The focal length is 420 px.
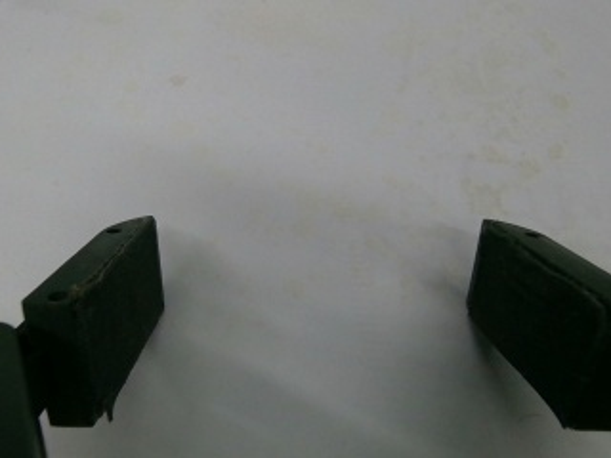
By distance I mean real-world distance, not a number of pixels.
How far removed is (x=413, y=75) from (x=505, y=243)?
0.09 m

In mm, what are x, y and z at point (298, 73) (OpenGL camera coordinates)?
(-2, 54, -143)

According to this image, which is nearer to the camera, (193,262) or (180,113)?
(193,262)

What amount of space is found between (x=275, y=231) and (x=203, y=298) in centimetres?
2.7

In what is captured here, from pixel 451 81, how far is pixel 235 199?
0.09m

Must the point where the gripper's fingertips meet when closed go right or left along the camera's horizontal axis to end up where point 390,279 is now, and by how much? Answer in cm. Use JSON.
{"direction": "right", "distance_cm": 2.0}

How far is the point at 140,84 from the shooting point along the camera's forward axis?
0.444 ft

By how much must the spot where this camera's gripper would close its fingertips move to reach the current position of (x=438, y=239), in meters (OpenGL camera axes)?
(0.035, 0.004, -0.006)

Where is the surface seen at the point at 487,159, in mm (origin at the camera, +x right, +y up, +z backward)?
(57, 22, -133)

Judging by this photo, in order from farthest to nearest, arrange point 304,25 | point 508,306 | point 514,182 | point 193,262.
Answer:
point 304,25 → point 514,182 → point 193,262 → point 508,306

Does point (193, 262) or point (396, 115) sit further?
point (396, 115)

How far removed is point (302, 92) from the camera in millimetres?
139

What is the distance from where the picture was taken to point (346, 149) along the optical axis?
0.426 feet

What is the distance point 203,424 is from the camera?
0.09 meters

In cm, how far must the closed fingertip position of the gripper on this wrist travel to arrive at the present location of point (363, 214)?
1.9

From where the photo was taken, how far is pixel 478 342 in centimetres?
10.4

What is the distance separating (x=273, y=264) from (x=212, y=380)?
0.03m

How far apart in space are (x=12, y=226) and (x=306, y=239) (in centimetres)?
8.1

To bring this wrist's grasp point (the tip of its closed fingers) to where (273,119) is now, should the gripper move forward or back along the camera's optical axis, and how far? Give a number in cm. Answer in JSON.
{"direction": "forward", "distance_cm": 2.0}

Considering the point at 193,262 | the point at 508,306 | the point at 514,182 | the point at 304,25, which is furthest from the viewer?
the point at 304,25

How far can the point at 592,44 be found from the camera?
0.529ft

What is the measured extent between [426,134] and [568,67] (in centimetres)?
6.6

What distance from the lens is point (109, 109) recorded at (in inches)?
5.11

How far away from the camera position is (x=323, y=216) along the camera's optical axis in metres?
0.12

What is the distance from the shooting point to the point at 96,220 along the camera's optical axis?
11.1 centimetres

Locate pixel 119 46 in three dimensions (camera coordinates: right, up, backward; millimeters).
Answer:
(-66, 65, -143)
